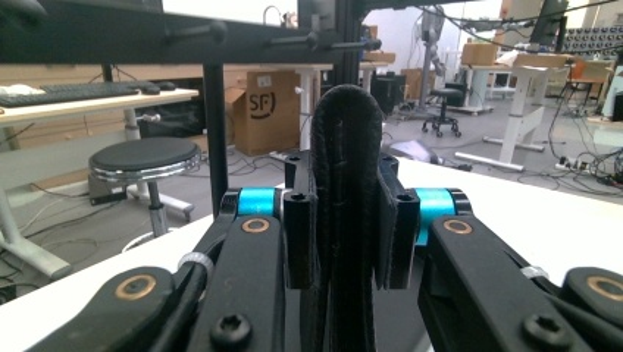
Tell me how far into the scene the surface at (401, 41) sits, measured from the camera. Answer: 391.6 cm
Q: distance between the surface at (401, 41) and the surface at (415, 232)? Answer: 432.4 cm
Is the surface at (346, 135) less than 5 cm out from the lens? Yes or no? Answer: No
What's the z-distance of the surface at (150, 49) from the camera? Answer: 14.9 cm
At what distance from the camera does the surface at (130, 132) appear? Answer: 160.6 cm
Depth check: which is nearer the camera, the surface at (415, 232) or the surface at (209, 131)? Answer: The surface at (415, 232)
